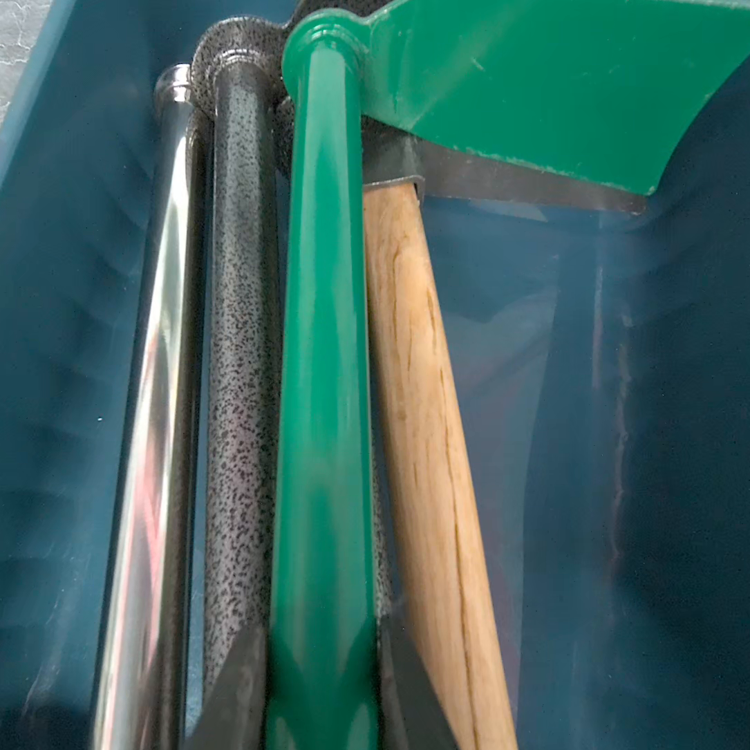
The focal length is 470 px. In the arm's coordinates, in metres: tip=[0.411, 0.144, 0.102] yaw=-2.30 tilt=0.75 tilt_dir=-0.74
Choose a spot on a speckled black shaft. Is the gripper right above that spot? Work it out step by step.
Speckled black shaft: at (240, 423)
Spot straight below the gripper: (319, 668)
Offset right in the picture ≈ -0.023 m
Offset up in the picture ≈ 0.054 m
Picture right, in the arm's axes = (cos(yaw), sin(yaw)) = (cos(-2.30), sin(-2.30)) = (-0.666, -0.746)
Picture up, in the arm's axes = (-sin(yaw), cos(yaw)) = (0.746, -0.666)
Move = offset right × picture right + offset up × picture up = -0.023 × (-0.666, -0.746) + 0.054 × (0.746, -0.666) = (0.056, -0.019) m
Goal = tip + move = (0.411, 0.144) + (0.056, -0.019) = (0.467, 0.125) m
Length of the move = √(0.056² + (-0.019)²) = 0.059 m
Lined up (within 0.02 m)? 0.059 ≥ 0.02, so no
